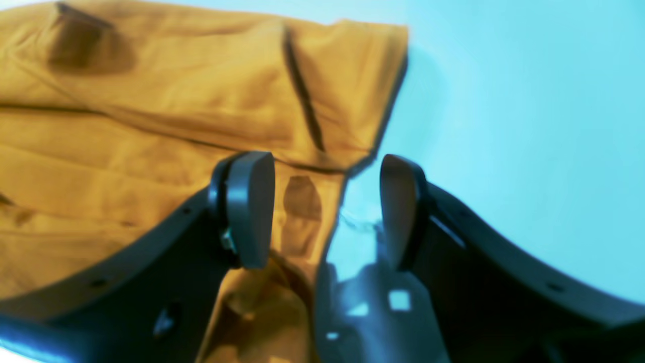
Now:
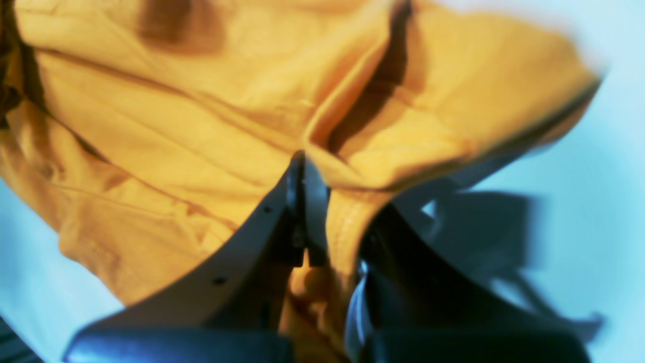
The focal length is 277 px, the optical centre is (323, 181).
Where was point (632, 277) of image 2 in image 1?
[448, 175]
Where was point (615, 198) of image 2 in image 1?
[421, 122]
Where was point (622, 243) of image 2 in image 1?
[434, 152]
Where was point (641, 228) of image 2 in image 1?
[442, 139]
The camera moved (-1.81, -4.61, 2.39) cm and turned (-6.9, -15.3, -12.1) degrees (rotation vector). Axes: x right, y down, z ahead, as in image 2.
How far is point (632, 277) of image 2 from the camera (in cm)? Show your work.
Same point in image 1: (448, 175)
Lens distortion: too large to triangulate
Depth ≈ 12.3 cm
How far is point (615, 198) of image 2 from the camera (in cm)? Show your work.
Same point in image 1: (421, 122)
Lens distortion: small
Without the rotation = (421, 122) rotated by (6.9, 15.3, 12.1) degrees = (537, 109)
Parallax in y = 109 - 198 = -89 px
Pixels from centre = 109 - 181 = -72 px
Depth = (focal length · move down - pixels from centre · move ahead) / parallax = (277 · (-4.61) - (-72) · 2.39) / (-89) = (-1276.97 - (-172.08)) / (-89) = -1104.89 / (-89) = 12.4 cm
